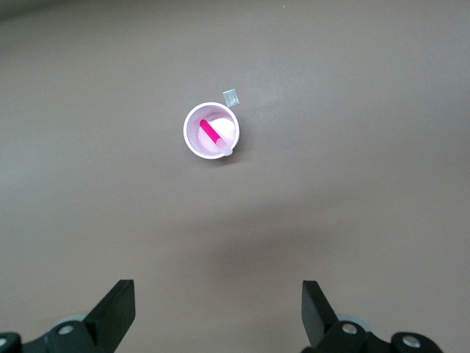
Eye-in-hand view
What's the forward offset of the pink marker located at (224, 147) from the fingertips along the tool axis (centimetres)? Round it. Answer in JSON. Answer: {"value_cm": 31}
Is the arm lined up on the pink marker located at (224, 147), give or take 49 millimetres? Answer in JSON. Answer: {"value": false}
